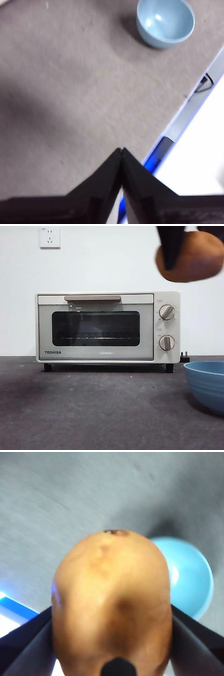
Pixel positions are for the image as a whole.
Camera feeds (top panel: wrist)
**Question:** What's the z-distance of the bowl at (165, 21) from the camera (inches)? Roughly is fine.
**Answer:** 19 inches

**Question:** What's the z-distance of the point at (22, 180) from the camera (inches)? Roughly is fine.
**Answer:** 13 inches

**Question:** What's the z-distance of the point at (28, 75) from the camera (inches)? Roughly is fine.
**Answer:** 16 inches

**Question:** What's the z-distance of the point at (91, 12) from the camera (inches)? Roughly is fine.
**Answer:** 18 inches

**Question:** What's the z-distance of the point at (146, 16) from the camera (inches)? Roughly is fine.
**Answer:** 18 inches

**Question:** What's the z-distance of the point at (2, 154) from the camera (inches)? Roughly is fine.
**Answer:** 14 inches

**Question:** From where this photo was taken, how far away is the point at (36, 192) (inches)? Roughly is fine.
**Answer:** 13 inches

